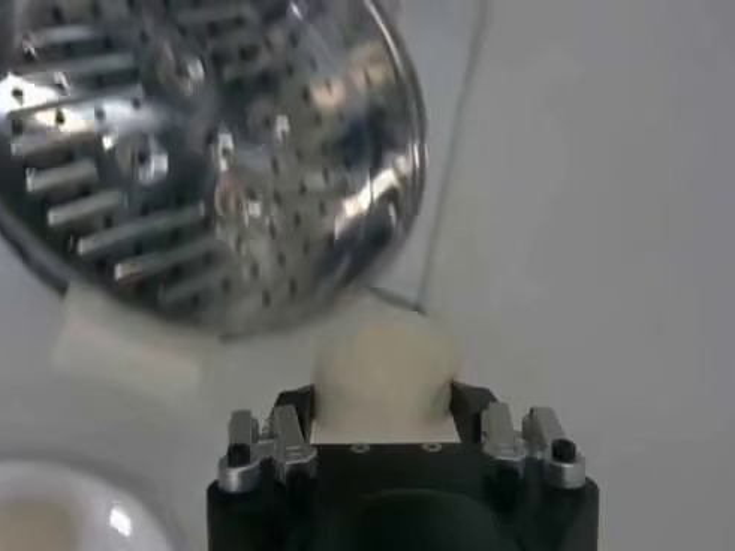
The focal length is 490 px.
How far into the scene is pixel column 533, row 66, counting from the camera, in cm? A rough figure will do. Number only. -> 60
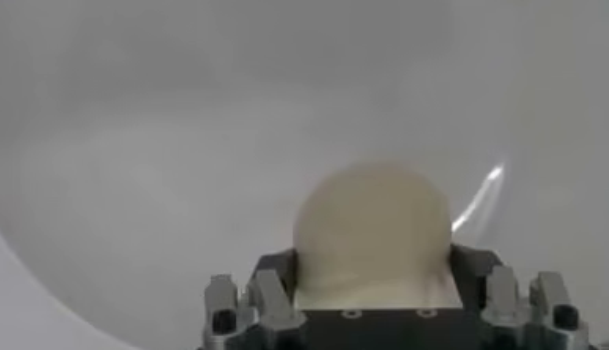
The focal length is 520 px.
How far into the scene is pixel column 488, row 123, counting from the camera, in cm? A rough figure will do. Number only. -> 35
